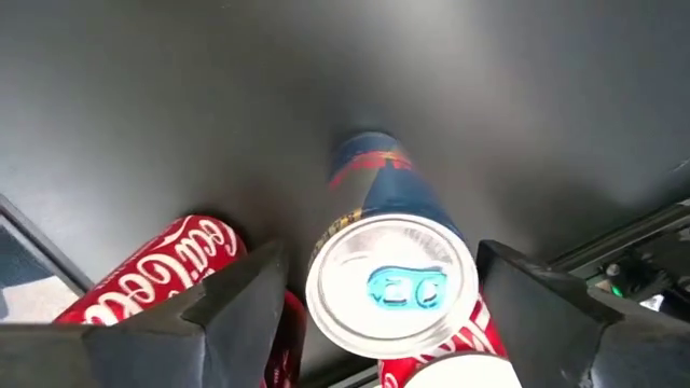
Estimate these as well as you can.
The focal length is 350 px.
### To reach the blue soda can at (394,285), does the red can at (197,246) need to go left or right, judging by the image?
right

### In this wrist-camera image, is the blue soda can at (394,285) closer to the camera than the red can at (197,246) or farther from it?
closer

